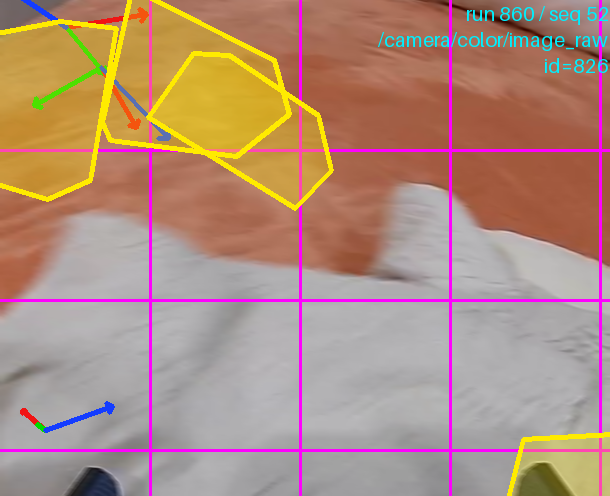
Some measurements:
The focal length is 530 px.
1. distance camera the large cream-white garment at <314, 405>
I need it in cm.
Maybe 14.3 cm.
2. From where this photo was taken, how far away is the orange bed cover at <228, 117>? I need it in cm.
About 40.1 cm from the camera.
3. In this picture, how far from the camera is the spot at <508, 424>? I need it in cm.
About 14.3 cm.
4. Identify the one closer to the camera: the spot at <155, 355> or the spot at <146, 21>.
The nearer one is the spot at <155, 355>.
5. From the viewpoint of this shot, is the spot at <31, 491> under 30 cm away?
yep
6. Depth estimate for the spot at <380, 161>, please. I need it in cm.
It's roughly 37.5 cm from the lens.
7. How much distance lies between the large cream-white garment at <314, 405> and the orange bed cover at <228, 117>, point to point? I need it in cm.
It's about 30.3 cm.
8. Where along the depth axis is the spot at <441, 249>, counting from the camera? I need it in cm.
Close to 22.3 cm.
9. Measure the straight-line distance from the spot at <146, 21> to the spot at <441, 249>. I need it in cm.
Roughly 51.3 cm.
